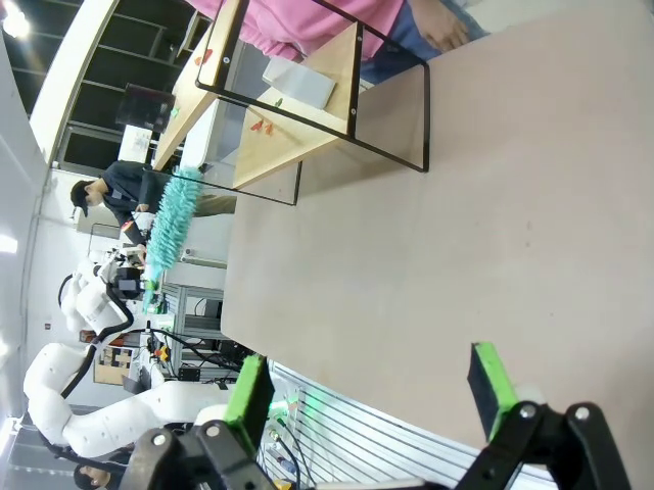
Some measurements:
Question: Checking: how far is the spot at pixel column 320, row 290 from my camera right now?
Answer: 72.7 cm

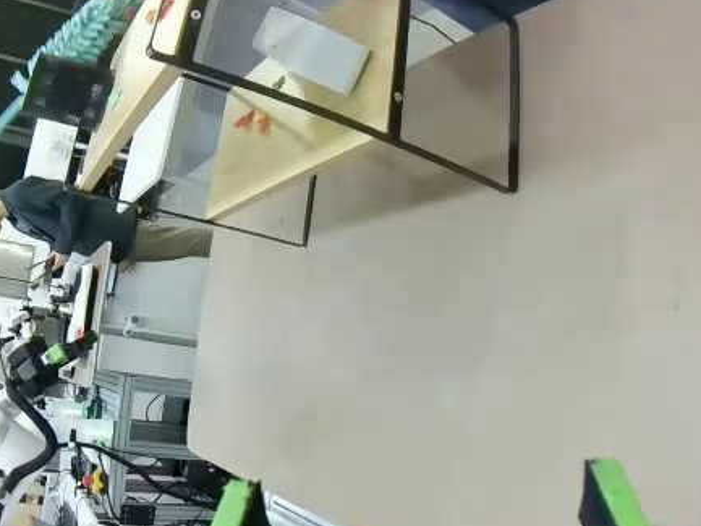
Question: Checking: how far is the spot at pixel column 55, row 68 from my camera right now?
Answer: 57.1 cm

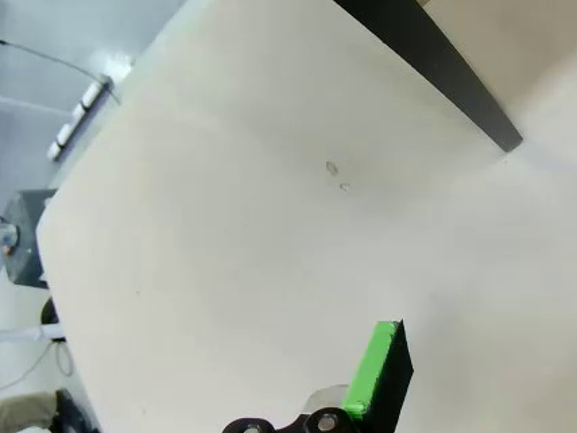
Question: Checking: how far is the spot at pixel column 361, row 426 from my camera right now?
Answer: 9.8 cm

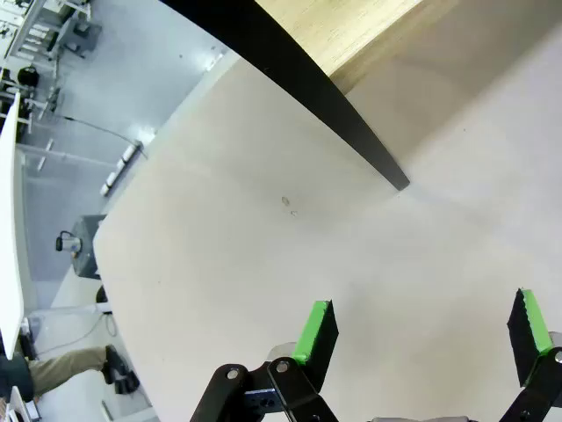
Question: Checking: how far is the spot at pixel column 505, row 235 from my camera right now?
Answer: 21.4 cm

